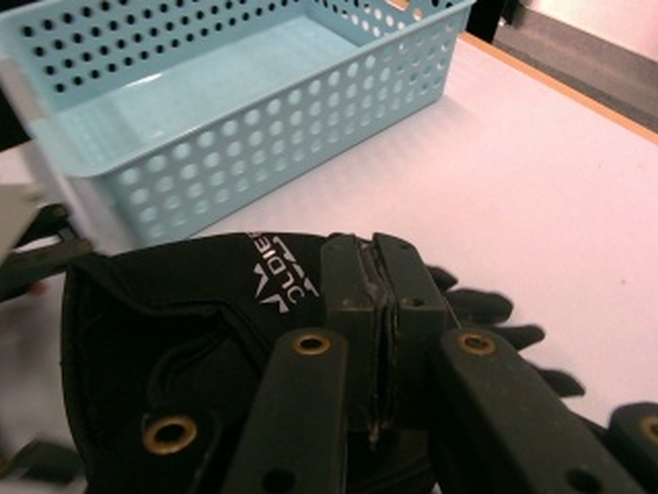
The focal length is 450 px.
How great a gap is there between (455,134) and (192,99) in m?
0.219

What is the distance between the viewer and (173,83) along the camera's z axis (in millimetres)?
390

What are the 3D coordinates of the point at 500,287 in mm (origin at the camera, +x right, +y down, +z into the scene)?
(102, 24, 267)

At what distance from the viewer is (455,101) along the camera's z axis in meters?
0.370

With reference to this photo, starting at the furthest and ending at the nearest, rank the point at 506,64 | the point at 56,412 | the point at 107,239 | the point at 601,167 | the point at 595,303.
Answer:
1. the point at 506,64
2. the point at 601,167
3. the point at 107,239
4. the point at 595,303
5. the point at 56,412

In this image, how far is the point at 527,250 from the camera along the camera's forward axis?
11.13 inches

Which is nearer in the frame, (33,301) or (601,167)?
(33,301)

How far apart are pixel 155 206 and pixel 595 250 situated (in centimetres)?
27.0

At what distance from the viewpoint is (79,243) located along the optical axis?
233mm

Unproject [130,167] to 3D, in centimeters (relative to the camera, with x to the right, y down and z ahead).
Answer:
(-10.1, -4.0, 22.6)

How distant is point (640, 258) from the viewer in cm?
27.8

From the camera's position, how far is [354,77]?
285 mm

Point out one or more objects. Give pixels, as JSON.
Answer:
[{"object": "black glove", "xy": [190, 340]}]

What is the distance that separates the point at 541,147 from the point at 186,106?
11.24 inches

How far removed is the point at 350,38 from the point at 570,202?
25.3 cm

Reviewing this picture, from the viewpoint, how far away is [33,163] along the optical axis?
33.2 cm

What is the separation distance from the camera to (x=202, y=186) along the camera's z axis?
10.56 inches

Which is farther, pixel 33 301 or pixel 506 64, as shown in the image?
pixel 506 64
